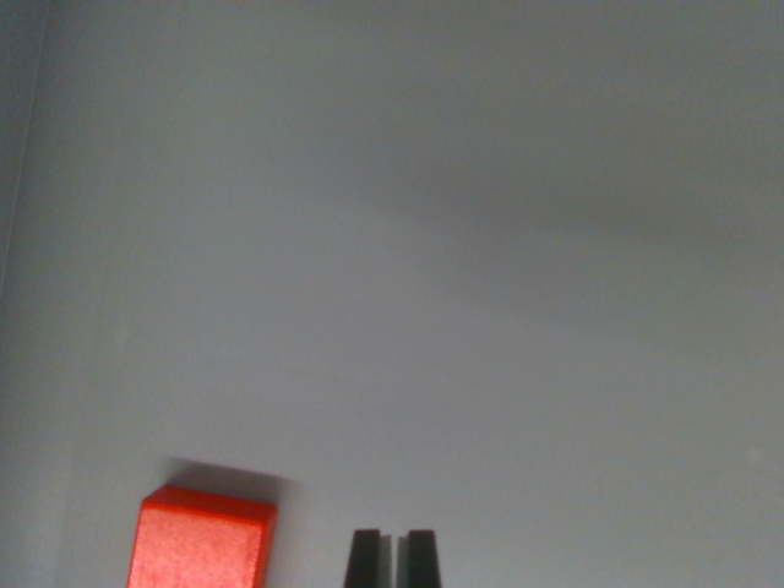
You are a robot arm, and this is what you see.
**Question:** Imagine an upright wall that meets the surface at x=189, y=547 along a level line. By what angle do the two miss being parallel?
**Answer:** 88°

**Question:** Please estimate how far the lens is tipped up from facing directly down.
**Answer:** 3°

